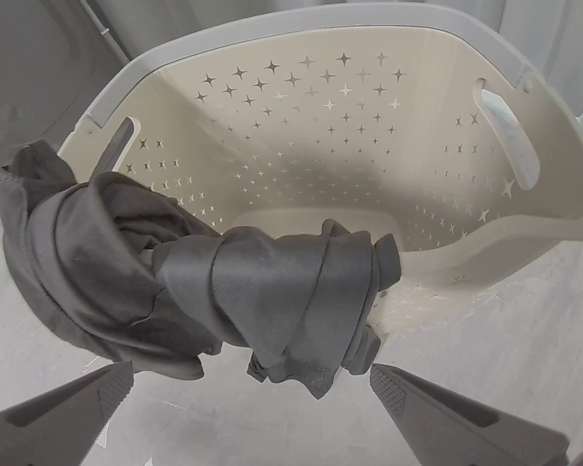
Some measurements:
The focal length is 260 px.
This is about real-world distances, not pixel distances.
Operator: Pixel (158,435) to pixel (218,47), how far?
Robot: 23.8 in
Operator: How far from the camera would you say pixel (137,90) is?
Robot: 9.6 in
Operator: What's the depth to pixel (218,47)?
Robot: 9.6 in
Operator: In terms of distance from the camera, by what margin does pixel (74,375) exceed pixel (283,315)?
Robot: 10.3 in
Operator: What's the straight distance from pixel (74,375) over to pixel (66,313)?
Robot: 20.6 in
